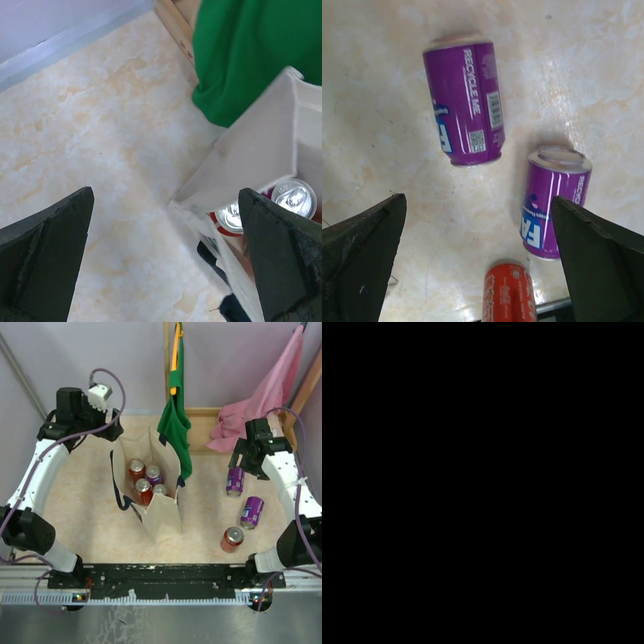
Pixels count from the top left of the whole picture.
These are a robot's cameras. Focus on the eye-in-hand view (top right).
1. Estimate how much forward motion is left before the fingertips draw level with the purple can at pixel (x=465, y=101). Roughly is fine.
Approximately 10 cm.
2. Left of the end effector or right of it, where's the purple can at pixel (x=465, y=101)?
Pretty sure it's left.
